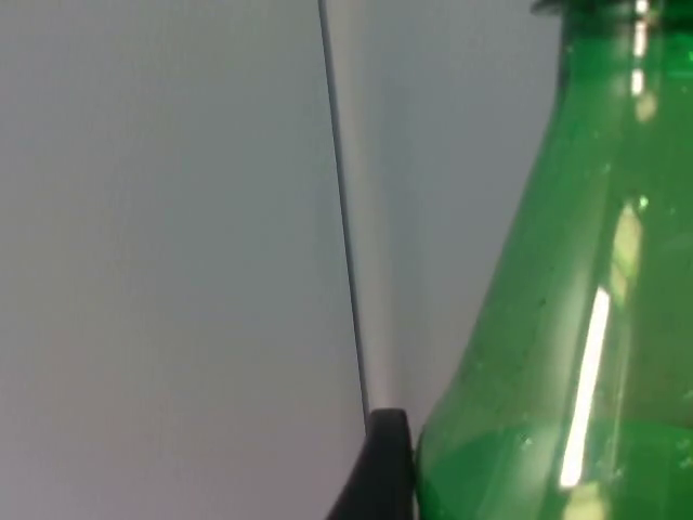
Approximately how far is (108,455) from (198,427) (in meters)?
0.03

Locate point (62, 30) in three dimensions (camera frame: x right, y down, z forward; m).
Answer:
(-0.091, -0.076, 0.211)

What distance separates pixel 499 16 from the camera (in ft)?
0.90

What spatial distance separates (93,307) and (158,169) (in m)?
0.05

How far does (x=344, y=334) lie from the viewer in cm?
28.1

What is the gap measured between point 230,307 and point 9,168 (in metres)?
0.09

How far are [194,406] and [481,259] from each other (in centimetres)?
14.1

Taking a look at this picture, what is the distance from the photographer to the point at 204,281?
0.25 meters

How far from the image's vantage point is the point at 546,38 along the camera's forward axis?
288 millimetres

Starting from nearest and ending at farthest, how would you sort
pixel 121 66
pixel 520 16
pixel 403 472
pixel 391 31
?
pixel 403 472 < pixel 121 66 < pixel 391 31 < pixel 520 16

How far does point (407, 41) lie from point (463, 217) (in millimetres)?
78

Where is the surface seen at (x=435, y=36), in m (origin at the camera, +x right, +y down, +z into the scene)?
(0.034, -0.094, 0.266)

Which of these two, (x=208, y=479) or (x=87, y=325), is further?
(x=208, y=479)

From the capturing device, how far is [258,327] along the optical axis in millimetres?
263

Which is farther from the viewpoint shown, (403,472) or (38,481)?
(38,481)

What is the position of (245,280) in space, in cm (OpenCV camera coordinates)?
(-4.1, 0.3, 25.6)

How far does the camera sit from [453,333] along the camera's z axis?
30.5cm

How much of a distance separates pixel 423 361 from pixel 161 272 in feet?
0.41

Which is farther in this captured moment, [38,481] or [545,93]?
[545,93]

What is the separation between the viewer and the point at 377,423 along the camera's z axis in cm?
10.6

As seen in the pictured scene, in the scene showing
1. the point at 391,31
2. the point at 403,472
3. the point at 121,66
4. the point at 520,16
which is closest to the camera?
the point at 403,472

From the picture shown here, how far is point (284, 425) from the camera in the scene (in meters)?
0.28

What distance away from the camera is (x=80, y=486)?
0.809 ft
